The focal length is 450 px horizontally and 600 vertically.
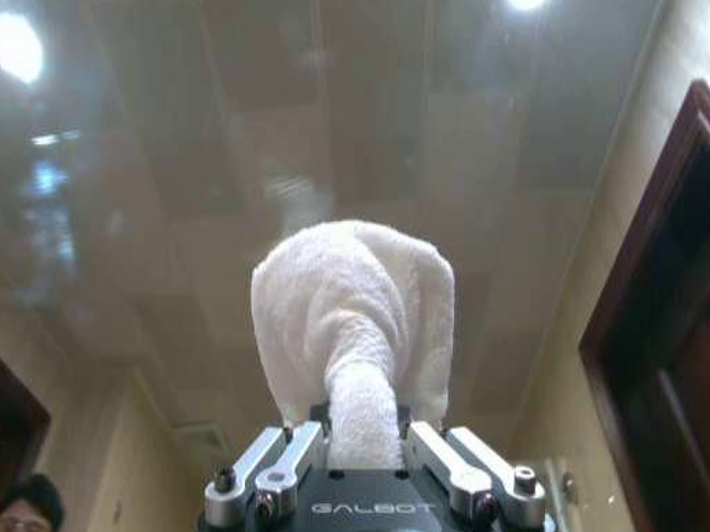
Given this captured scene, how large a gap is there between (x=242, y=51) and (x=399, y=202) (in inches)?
24.32

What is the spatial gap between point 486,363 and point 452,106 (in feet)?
3.405

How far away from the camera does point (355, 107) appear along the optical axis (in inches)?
51.83

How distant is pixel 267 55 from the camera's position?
1218mm

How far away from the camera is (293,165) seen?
1416 millimetres

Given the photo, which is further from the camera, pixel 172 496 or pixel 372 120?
pixel 172 496

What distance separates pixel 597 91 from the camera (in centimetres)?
132.1

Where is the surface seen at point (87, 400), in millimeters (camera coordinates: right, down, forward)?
(-1216, 458, 1955)

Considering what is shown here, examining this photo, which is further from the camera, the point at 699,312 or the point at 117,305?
the point at 117,305

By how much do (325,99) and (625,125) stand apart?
900 millimetres

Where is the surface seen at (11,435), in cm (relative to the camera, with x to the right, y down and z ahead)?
(-142.1, 52.5, 176.5)

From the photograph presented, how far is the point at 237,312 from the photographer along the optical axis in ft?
5.916

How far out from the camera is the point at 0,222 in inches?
59.24

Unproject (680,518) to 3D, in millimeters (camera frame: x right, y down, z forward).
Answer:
(891, 521, 1252)

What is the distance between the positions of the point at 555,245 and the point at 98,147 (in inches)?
61.77

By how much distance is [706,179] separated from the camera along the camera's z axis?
1.106 meters

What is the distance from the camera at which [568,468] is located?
5.994 feet

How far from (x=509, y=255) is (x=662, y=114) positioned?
58.1 cm

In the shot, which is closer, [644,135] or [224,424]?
[644,135]

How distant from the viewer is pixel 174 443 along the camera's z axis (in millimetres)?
2385

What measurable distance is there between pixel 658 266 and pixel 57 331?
7.246 feet
